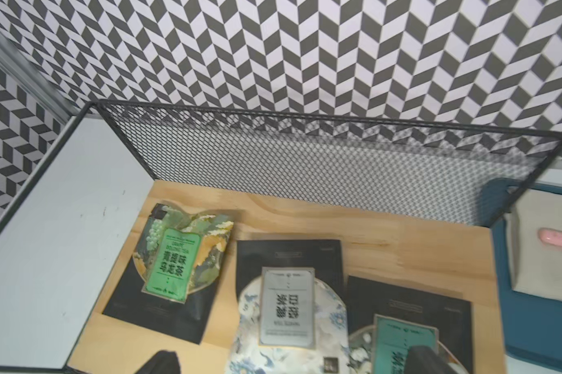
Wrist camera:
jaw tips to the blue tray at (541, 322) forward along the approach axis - 17.1 centimeters
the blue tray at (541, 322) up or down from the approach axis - Down
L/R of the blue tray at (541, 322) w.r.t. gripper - Right
